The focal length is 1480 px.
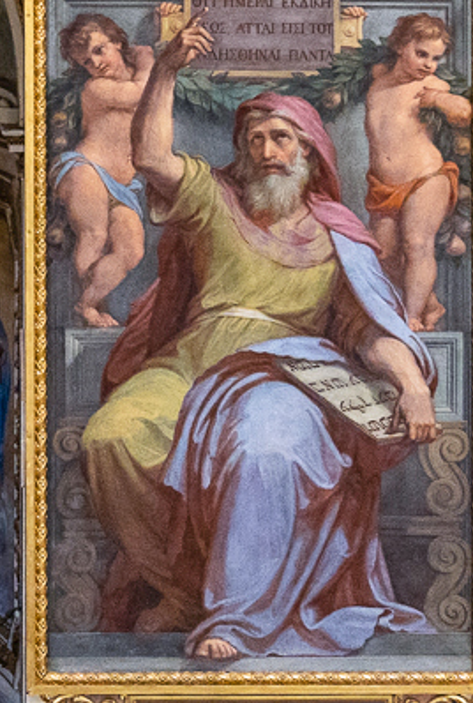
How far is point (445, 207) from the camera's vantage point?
521 cm

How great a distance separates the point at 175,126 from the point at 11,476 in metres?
5.60

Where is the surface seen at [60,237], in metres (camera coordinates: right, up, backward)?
(-0.62, 0.40, -5.20)

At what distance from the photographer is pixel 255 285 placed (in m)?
5.23

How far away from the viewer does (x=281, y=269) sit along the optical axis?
523 centimetres

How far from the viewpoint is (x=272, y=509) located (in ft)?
17.3

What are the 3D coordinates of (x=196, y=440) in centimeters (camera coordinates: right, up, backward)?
(-14, -31, -525)

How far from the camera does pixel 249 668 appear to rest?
5.29 meters

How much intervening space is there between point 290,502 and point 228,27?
1692 millimetres

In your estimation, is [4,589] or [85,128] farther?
[4,589]

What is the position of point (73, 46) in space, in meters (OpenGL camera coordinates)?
(-0.57, 1.07, -5.16)

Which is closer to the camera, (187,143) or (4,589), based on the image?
(187,143)

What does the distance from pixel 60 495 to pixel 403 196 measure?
1605 millimetres

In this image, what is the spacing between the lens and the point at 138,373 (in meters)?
5.24

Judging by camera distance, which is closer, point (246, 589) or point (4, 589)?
point (246, 589)

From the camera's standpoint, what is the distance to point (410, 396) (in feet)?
17.2

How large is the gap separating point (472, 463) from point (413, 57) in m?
1.45

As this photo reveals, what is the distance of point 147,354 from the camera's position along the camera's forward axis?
5.24m

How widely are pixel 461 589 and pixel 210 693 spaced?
0.96 m

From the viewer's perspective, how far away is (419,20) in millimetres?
5169

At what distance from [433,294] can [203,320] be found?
818mm
